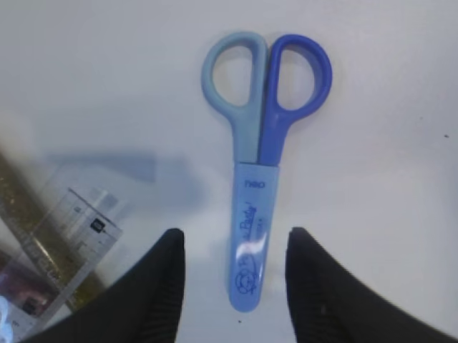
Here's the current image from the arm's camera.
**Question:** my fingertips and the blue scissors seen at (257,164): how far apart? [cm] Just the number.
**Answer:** 4.7

